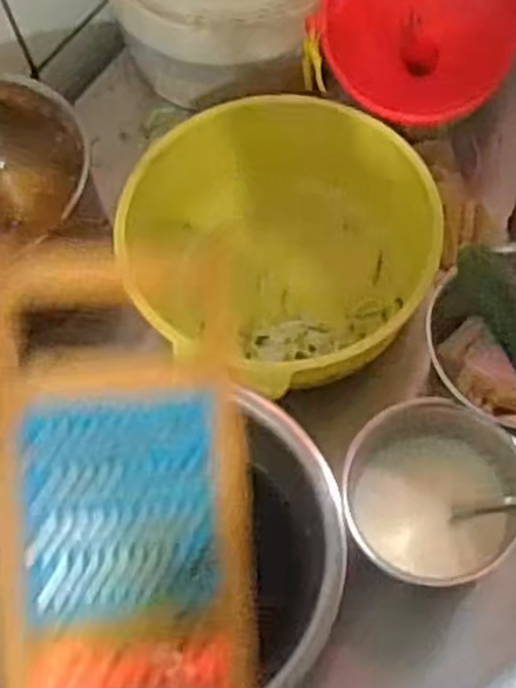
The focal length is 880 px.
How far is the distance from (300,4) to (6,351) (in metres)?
0.522

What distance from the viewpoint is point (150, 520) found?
15.07 inches

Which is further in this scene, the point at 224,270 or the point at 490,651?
the point at 224,270

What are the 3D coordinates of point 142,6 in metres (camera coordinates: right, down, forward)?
(-0.094, -0.286, 0.768)

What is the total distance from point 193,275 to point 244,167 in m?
0.107

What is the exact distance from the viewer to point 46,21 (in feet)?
2.883

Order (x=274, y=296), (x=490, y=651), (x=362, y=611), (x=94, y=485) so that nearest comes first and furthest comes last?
(x=94, y=485) → (x=490, y=651) → (x=362, y=611) → (x=274, y=296)

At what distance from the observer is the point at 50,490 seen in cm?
37.3

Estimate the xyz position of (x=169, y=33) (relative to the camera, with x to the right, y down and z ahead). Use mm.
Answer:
(-73, -270, 785)

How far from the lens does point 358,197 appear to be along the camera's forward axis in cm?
79.3

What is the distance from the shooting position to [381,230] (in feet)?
2.608

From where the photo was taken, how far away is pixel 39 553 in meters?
0.371

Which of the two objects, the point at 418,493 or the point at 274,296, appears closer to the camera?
the point at 418,493

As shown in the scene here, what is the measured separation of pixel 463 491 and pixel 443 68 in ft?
1.334

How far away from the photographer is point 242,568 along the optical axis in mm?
384

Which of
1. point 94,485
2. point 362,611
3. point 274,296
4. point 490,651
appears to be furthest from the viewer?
point 274,296

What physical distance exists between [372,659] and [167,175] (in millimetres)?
441

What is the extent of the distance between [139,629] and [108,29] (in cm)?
69.9

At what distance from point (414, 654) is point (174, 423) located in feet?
1.263

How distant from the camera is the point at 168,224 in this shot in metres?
0.797

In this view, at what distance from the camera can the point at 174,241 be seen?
802mm

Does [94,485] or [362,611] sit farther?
[362,611]

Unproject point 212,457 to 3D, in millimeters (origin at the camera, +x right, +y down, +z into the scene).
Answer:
(-18, 49, 383)
